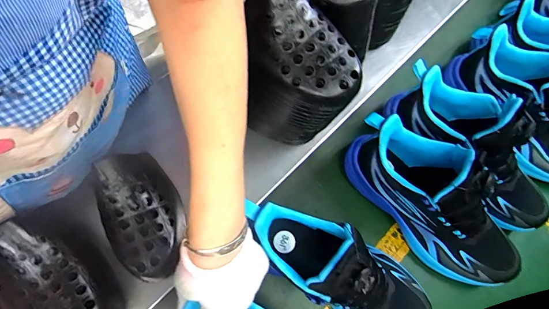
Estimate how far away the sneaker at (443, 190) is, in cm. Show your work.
Edges: (380, 125), (516, 276)
True span parallel to the image plane ≈ 25.4 cm
Span in the image = √((516 − 380)² + (276 − 125)²) = 203 px
Focal length ≈ 340 px
Depth = focal length × true span / span in the image = 340 × 25.4 / 203 = 42.5 cm
